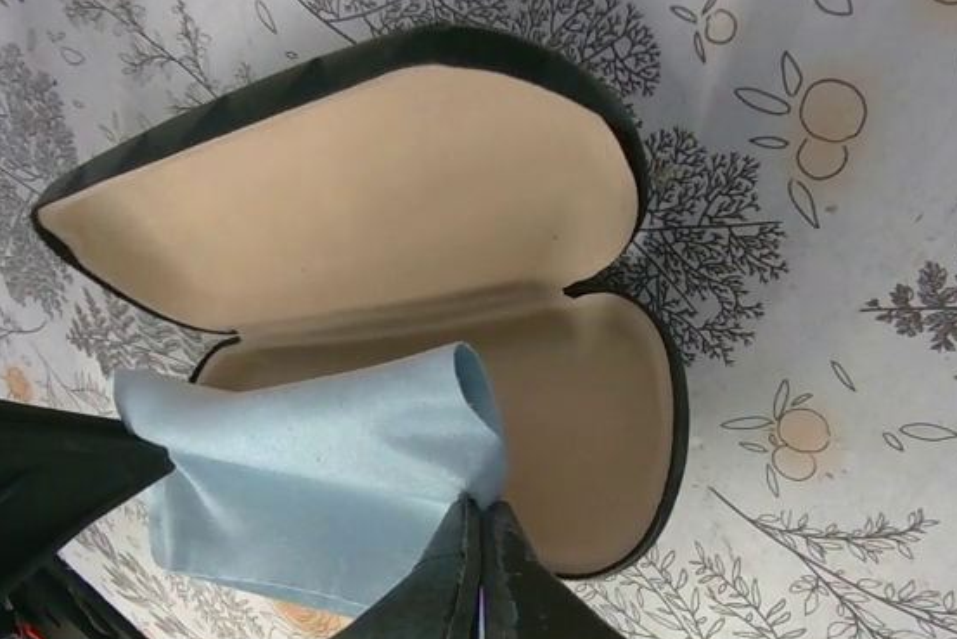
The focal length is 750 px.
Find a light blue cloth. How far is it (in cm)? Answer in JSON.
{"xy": [310, 490], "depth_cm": 17.5}
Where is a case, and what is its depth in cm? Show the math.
Pixel: (366, 213)
Edge pixels: (182, 115), (684, 381)
Apparent size = sqrt((684 - 182)^2 + (381 - 115)^2) = 568 px
Actual size ≈ 11.7 cm
Distance from the camera = focal length * actual size / apparent size = 750 * 11.7 / 568 = 15.4 cm
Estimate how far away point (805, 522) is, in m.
0.16
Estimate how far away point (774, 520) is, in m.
0.16
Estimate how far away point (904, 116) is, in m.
0.12
